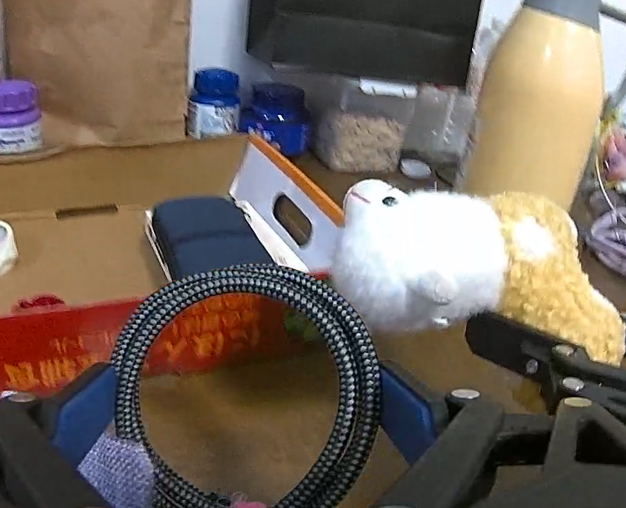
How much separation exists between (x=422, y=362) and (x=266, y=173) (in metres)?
0.220

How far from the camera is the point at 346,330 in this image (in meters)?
0.145

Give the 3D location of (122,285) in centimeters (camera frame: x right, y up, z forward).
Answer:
(-14.4, -2.4, 37.3)

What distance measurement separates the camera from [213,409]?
11.49 inches

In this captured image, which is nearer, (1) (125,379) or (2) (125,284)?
(1) (125,379)

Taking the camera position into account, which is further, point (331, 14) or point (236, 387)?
point (331, 14)

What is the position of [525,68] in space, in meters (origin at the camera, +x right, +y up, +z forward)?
(0.217, 0.182, 0.464)

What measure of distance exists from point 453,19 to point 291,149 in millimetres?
258

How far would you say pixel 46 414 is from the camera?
0.098 metres

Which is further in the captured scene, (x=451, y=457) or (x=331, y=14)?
(x=331, y=14)

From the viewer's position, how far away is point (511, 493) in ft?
0.212

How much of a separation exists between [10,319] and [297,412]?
6.83 inches

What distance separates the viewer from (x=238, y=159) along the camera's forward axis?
1.649 ft

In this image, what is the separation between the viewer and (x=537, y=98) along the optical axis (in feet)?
1.529

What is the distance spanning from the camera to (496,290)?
19.4 cm

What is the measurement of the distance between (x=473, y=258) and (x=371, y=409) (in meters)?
0.082

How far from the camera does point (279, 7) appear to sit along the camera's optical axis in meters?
0.498

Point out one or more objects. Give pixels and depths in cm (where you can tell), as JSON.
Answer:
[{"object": "purple cloth", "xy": [116, 474]}, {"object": "red box", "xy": [5, 370], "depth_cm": 24.1}, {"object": "dark case", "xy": [206, 231], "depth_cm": 35.8}, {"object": "braided coil", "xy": [249, 284]}]
